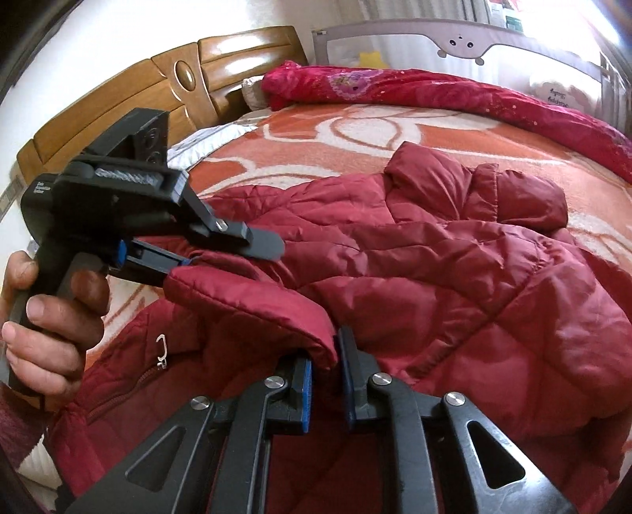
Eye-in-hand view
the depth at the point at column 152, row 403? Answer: 13.6 cm
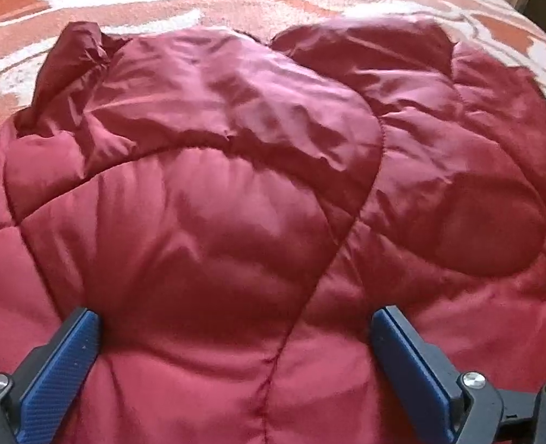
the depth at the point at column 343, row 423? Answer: 8.0 cm
